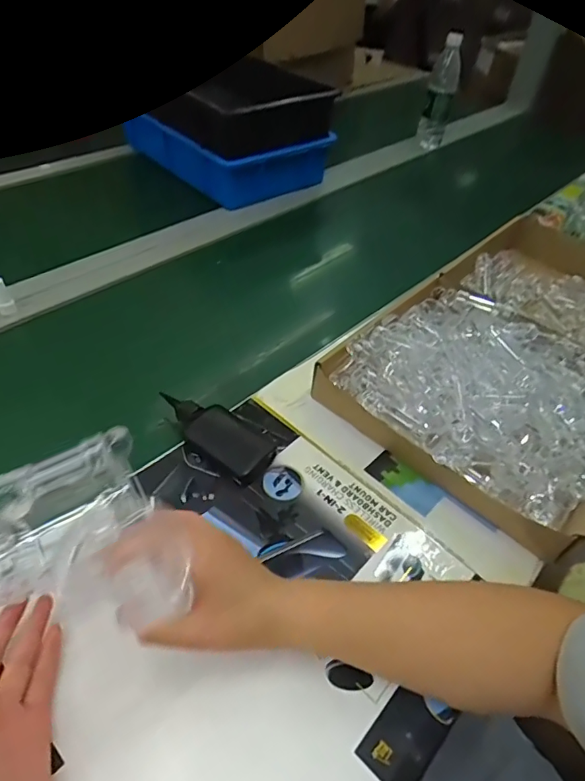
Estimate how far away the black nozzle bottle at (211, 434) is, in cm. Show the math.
Edges: (159, 394), (267, 468)
Real size ≈ 14.0 cm
Apparent size = √((267 - 159)² + (468 - 394)²) = 131 px
Focal length ≈ 490 px
Distance from the camera = focal length · real size / apparent size = 490 · 14.0 / 131 = 52.4 cm
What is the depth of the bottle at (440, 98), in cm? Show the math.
Edges: (457, 32), (424, 150)
Real size ≈ 29.9 cm
Apparent size = √((457 - 424)² + (150 - 32)²) = 123 px
Distance from the camera = focal length · real size / apparent size = 490 · 29.9 / 123 = 119.1 cm
